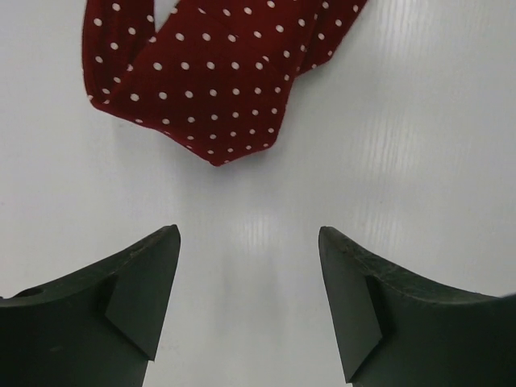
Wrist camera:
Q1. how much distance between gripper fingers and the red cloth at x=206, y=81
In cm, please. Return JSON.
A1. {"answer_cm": 8.1}

